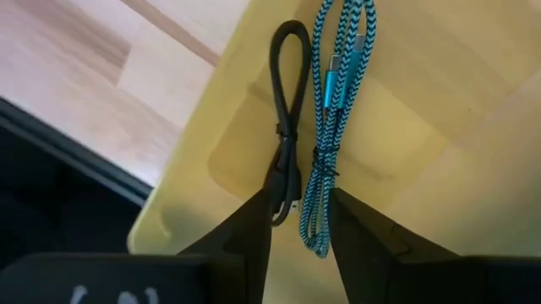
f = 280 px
end effector centering move for the yellow tray at (406, 127) (cm; count right and up as positive) ... (5.7, 1.9)
forward gap from the fingertips along the tool axis to the yellow tray at (406, 127) (cm) ... 4.0
